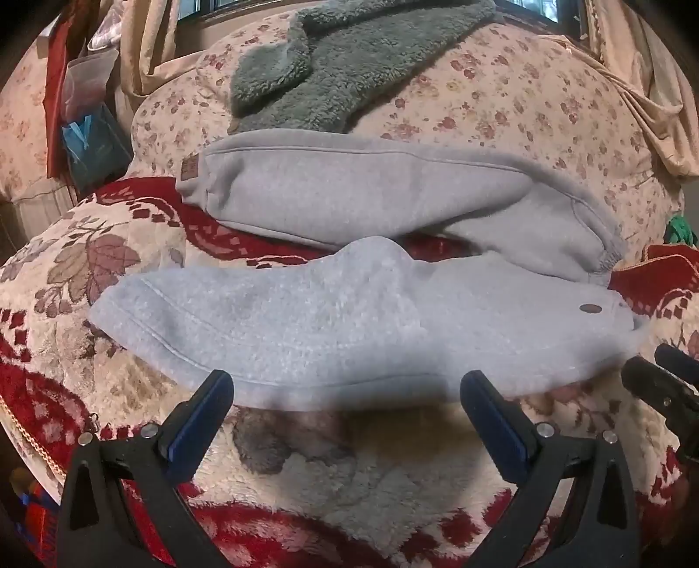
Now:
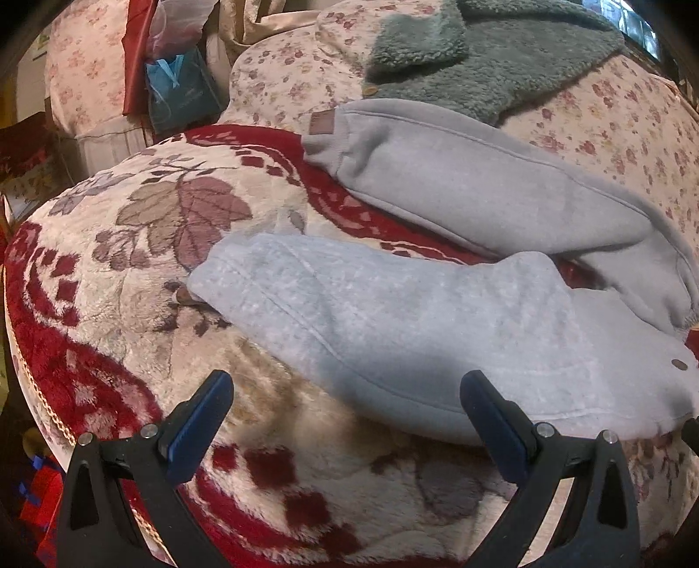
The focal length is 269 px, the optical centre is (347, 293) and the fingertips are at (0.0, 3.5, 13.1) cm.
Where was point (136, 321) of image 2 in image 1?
[68, 352]
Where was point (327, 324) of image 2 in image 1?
[167, 329]
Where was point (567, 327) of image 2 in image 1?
[385, 299]
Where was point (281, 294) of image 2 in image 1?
[135, 314]
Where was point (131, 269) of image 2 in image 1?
[60, 315]
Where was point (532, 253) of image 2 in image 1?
[366, 239]
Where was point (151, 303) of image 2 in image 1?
[76, 337]
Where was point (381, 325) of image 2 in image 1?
[213, 326]
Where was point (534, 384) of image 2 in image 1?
[341, 356]
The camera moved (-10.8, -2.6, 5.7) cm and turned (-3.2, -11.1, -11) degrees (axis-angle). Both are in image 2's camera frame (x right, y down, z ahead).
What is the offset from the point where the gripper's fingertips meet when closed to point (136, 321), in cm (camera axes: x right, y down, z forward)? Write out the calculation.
Same point in image 1: (68, 352)
Lens distortion: too large to triangulate
Estimated depth ≈ 17.6 cm
Right of the camera ≈ -17.9 cm
Down from the camera ≈ 2.4 cm
From the fingertips = (right, down, depth) - fingertips = (-17.9, 2.4, 17.6) - (0.0, 3.5, 13.1) = (-17.9, -1.1, 4.5) cm
Between the fingers? no
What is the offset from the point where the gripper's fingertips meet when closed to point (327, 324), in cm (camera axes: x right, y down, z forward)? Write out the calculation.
Same point in image 1: (167, 329)
Lens distortion: too large to triangulate
Estimated depth ≈ 16.9 cm
Right of the camera = (x - centre x) · depth / focal length = (327 - 347) · 16.9 / 269 = -1.3 cm
Down from the camera = (y - centre y) · depth / focal length = (324 - 293) · 16.9 / 269 = 1.9 cm
From the fingertips = (right, down, depth) - fingertips = (-1.3, 1.9, 16.9) - (0.0, 3.5, 13.1) = (-1.3, -1.6, 3.8) cm
Between the fingers? no
